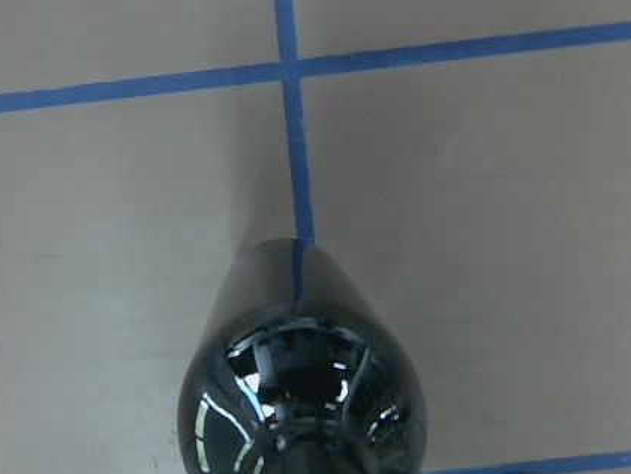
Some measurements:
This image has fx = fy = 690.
[request] Distance of the point at [555, 72] from the lens (m)?
[reply] 0.389 m.
[request] Is the distance from the camera to the point at [216, 329] greater than the distance to the point at [321, 60]?
[reply] No.
[request] How far do you reckon the point at [216, 329] is from the point at [321, 60] (m)?
[reply] 0.211 m.
[request] i need the depth for the point at [86, 183]
(Unit: m)
[reply] 0.375 m.
[request] How far back from the lens is the point at [465, 303] (m)?
[reply] 0.397 m.
[request] what's the real distance the point at [358, 416] to the point at [86, 183]
(Unit: m)
[reply] 0.248 m.
[request] Depth to the point at [358, 416], please. (Unit: m)
[reply] 0.184 m.
[request] So how far away from us is the point at [420, 161] in this picture (m)?
[reply] 0.388 m.
